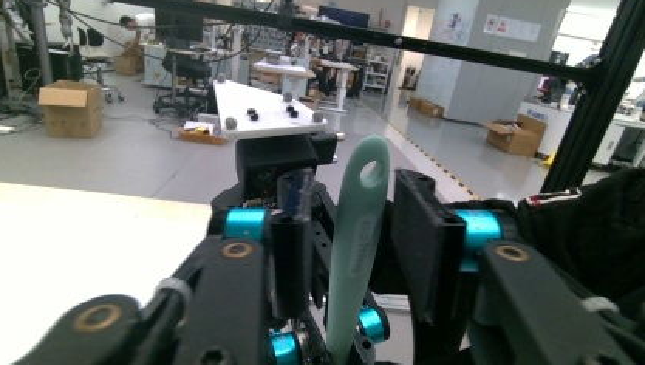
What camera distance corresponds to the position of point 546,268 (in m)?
0.06

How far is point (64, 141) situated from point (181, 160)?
33.78 inches

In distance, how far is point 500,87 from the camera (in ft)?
15.07

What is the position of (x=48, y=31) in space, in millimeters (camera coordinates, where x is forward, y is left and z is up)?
(2892, 2396, 1321)

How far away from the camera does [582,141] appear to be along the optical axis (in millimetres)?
906

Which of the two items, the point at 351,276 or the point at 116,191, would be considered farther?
the point at 116,191

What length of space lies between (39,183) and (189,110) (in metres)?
1.85

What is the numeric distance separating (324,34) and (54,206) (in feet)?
2.58

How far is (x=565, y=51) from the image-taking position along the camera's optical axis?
4584 mm

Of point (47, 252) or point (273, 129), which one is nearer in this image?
point (273, 129)

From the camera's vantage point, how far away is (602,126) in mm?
877

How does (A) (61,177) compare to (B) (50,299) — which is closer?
(B) (50,299)

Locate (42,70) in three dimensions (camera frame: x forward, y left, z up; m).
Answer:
(2.826, 2.394, 0.959)

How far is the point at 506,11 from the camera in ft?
15.28

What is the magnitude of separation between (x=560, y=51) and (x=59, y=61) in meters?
5.95

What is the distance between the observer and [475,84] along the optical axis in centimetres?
464.0

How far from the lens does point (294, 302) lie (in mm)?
85
